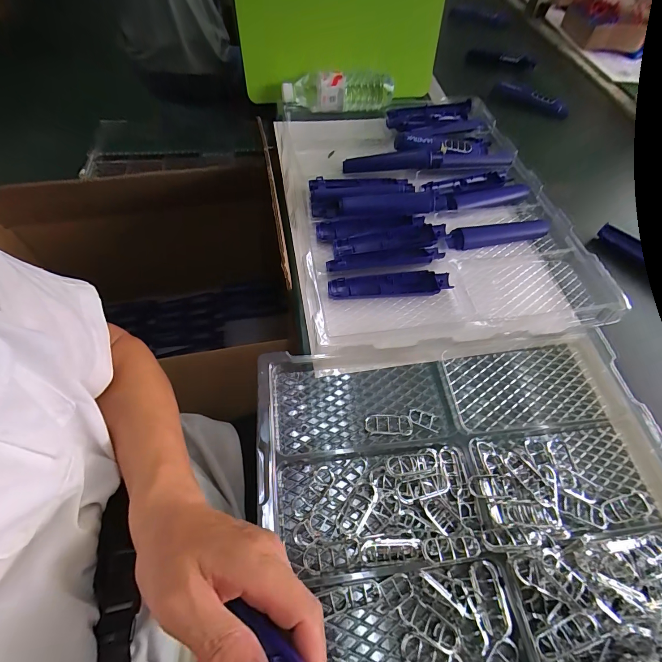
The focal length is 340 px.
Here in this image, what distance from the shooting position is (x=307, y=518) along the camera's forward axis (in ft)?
1.093

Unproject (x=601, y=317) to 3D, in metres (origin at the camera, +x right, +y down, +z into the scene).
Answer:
(0.368, -0.019, 0.469)

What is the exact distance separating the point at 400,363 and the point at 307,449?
15.1 cm

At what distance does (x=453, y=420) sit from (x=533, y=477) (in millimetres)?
90

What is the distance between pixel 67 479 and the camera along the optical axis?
0.257 meters

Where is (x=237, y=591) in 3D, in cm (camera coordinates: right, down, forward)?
(-5.4, 15.0, 19.8)

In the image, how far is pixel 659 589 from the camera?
11.87 inches

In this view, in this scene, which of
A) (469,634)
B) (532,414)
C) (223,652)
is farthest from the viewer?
(532,414)

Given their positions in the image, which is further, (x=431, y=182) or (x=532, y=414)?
(x=431, y=182)

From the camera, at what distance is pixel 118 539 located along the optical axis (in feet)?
0.903

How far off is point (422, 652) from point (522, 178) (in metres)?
0.683

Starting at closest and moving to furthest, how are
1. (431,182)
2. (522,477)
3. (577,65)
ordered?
(522,477), (431,182), (577,65)

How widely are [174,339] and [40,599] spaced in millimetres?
712

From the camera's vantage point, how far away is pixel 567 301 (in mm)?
499

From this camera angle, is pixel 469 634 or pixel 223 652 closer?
pixel 223 652

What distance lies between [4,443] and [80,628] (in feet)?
0.430

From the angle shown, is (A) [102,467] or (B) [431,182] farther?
(B) [431,182]

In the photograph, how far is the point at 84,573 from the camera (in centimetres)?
24.5

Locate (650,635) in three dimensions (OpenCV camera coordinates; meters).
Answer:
(0.259, 0.247, 0.280)

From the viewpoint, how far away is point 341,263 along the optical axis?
1.545ft

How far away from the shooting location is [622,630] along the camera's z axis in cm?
28.2

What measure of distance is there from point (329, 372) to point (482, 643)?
277mm

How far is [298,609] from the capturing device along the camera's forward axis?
0.640 feet
